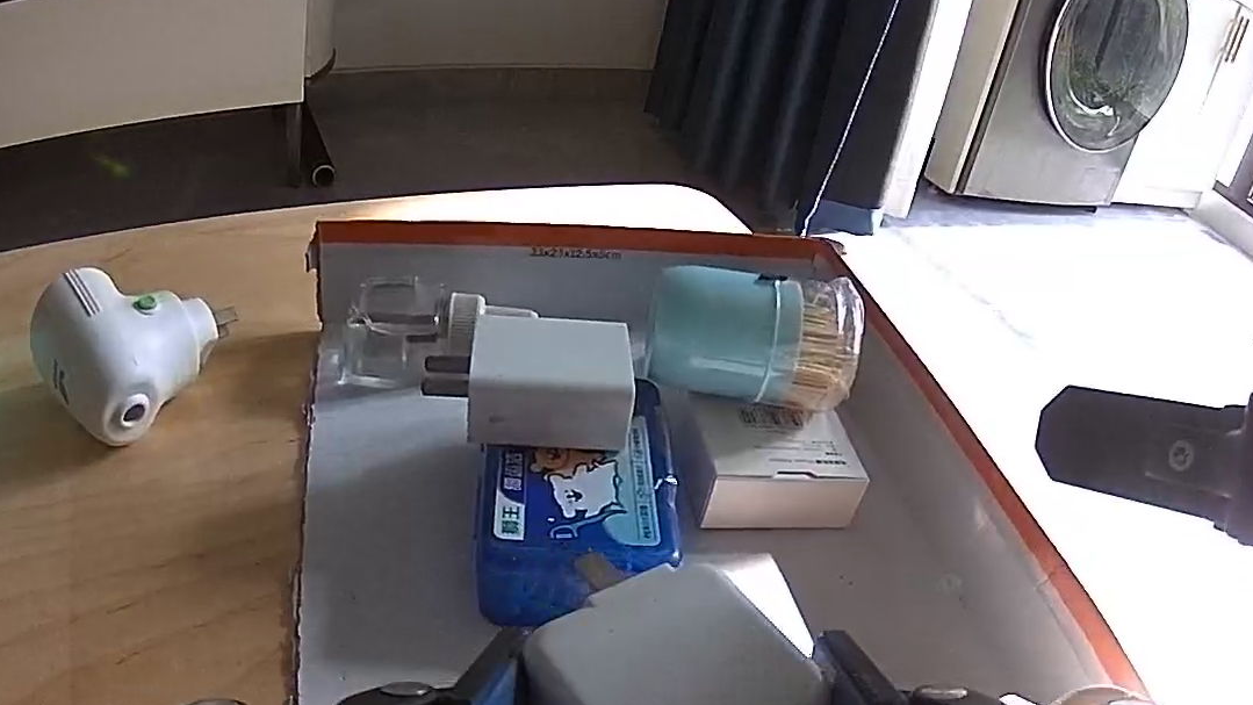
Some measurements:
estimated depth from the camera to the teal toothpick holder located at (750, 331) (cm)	28.5
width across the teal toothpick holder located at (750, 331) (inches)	1.8
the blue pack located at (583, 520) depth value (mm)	245
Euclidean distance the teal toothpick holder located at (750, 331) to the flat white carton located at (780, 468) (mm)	47
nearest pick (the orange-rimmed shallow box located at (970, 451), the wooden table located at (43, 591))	wooden table
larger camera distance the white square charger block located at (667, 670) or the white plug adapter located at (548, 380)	white plug adapter
